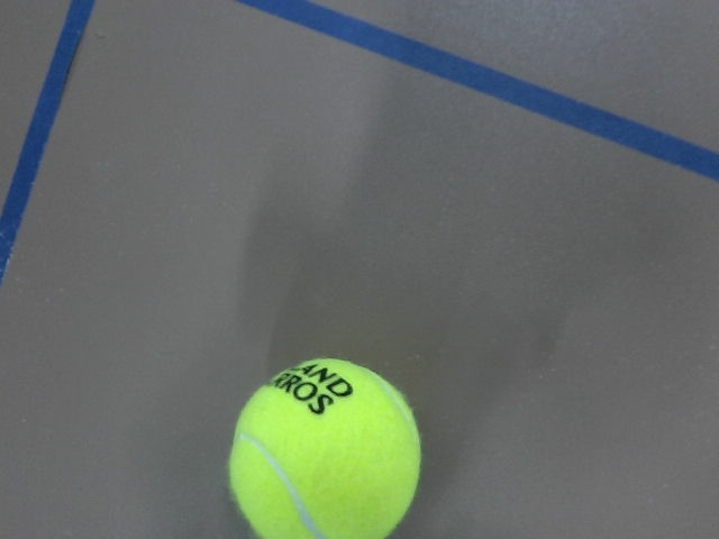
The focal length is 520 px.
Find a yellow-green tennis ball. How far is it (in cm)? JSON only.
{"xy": [326, 457], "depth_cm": 16.2}
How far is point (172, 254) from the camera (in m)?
0.227
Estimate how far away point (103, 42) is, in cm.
22.1
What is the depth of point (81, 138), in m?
0.225
